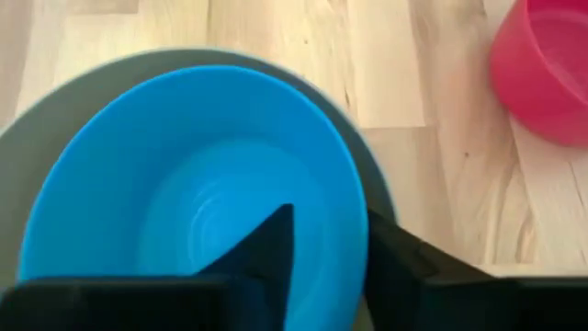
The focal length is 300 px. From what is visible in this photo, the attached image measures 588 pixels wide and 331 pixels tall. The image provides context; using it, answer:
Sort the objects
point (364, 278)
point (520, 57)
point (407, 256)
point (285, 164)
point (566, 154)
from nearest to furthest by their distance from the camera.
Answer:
1. point (407, 256)
2. point (364, 278)
3. point (285, 164)
4. point (520, 57)
5. point (566, 154)

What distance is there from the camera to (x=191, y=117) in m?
0.113

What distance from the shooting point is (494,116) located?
17.6 cm

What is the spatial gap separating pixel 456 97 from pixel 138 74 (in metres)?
0.171

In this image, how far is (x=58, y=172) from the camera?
0.096 m

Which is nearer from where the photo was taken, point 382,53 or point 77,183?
point 77,183

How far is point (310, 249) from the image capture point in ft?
0.383

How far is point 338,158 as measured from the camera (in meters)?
0.094

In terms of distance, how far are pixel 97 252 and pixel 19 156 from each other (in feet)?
0.163

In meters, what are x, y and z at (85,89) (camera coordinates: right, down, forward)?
(-0.085, -0.032, 0.119)

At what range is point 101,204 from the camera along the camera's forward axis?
10.8 cm

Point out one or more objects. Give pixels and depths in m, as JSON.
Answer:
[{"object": "round light blue plastic bowl", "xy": [184, 184], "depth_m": 0.127}]

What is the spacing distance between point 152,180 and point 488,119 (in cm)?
18.5

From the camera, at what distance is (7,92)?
6.73 inches

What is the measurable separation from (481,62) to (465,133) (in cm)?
5.1

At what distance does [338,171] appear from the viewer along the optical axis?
0.097 meters

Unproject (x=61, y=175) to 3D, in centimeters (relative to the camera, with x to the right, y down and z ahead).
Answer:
(-7.7, 0.2, 9.6)

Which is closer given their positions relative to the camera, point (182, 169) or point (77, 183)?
point (77, 183)
